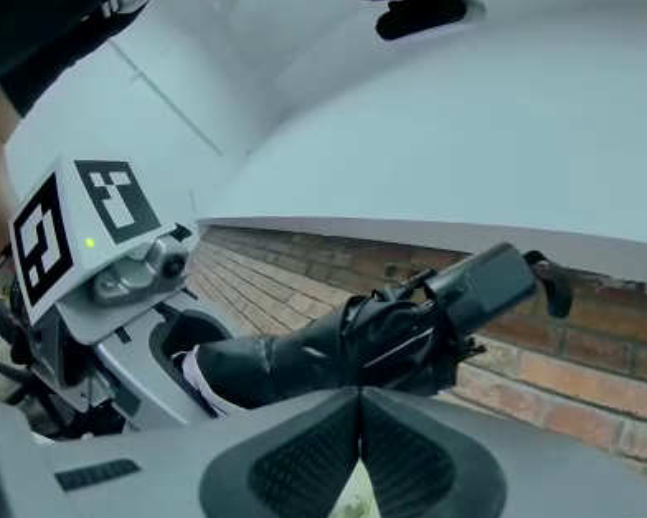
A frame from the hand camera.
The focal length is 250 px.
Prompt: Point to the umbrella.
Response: (349, 337)

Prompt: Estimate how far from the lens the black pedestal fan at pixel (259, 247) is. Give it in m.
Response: I can't tell, because I don't see any black pedestal fan.

